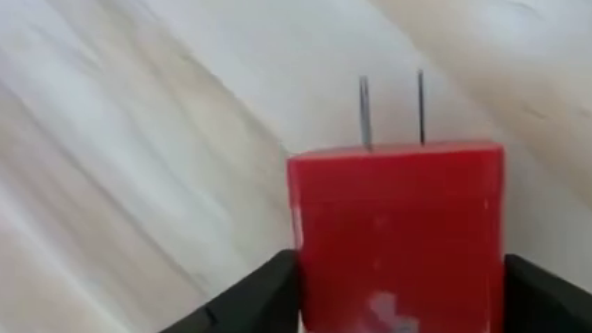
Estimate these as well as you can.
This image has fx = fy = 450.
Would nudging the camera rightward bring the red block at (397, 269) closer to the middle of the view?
Yes.

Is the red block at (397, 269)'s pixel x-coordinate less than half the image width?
No.

